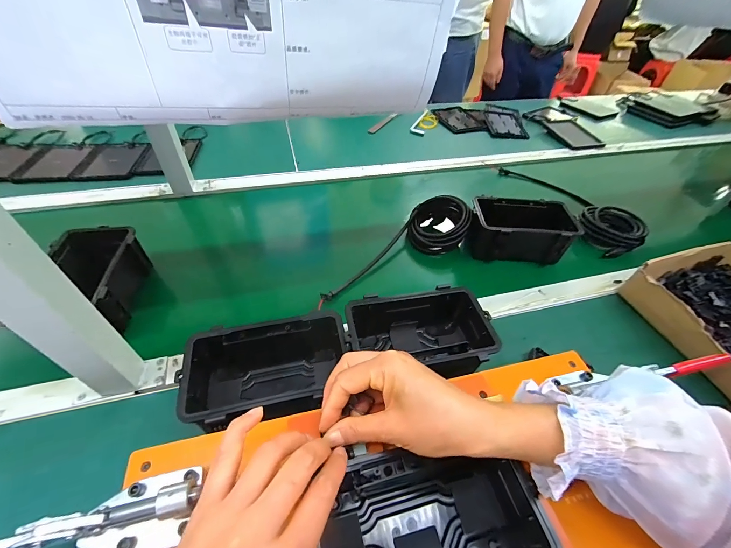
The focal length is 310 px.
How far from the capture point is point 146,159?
0.752 meters

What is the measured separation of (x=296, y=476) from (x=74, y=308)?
0.890 feet

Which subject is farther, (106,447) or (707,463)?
(106,447)

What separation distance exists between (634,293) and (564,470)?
0.420 meters

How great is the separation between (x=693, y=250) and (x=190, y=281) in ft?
3.312

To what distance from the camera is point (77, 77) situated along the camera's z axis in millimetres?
197

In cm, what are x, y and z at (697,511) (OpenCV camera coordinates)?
(21.8, 15.6, 20.7)

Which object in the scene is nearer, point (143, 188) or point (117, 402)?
point (117, 402)

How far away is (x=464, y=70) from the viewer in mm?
1621

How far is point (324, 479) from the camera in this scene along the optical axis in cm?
20.7

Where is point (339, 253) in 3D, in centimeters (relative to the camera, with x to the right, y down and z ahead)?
(-13.9, -10.9, 170.5)

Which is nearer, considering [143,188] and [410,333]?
[410,333]

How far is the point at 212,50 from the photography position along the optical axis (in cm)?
20.0

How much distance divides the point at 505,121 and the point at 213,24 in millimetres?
996

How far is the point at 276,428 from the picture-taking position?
26.8 centimetres

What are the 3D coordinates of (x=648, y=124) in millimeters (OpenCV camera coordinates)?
(903, -477, 1002)

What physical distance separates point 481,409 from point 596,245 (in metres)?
0.557

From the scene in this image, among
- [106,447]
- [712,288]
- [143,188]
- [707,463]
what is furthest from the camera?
[143,188]

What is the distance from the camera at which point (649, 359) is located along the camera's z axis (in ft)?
1.494

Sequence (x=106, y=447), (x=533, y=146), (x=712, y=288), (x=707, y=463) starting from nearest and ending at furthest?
(x=707, y=463) → (x=106, y=447) → (x=712, y=288) → (x=533, y=146)

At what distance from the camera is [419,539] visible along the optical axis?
0.924ft

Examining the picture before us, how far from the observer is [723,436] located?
21.2 centimetres

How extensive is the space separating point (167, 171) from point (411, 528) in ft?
2.305
